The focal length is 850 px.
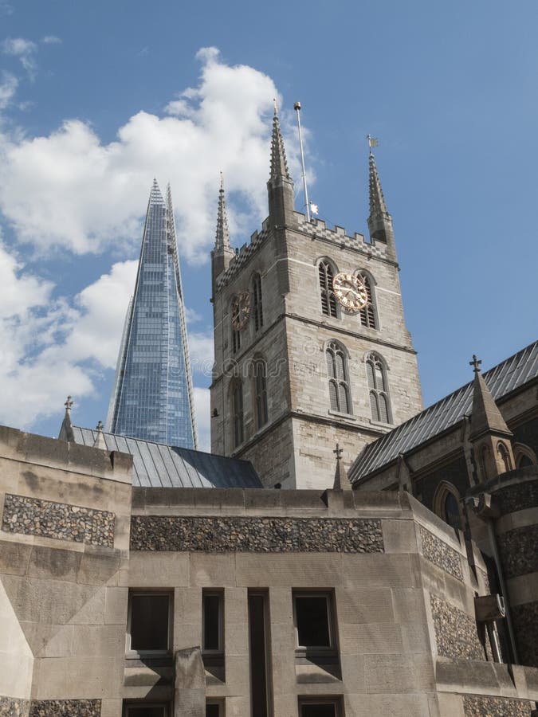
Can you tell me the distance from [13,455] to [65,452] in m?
0.98

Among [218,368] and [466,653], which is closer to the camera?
[466,653]

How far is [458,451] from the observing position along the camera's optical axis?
107ft

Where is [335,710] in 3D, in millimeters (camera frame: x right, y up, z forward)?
(1166, -6127, 14859)

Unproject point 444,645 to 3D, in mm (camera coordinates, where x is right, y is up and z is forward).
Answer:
(3304, -5413, 16078)

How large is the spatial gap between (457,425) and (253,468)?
13.5 meters

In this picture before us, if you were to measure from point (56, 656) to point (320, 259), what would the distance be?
1414 inches

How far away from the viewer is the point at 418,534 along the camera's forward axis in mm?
16422

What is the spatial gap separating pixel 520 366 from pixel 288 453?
12.1 meters

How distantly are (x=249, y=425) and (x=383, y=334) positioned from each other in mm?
9216

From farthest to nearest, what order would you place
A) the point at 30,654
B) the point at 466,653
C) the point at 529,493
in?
the point at 529,493 → the point at 466,653 → the point at 30,654

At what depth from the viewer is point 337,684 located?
1476 centimetres

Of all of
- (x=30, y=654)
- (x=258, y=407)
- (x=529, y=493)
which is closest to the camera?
(x=30, y=654)

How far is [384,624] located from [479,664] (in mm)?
2330

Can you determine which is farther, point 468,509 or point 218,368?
point 218,368

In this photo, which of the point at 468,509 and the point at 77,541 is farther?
the point at 468,509

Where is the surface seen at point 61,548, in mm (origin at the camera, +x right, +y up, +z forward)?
(-3481, -3193, 14336)

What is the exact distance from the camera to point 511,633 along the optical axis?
20.3 metres

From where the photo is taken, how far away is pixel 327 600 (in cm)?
1572

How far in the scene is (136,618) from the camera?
14.9 meters

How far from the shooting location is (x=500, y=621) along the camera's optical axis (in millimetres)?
20328

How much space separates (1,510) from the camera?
546 inches

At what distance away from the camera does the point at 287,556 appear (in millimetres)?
15617
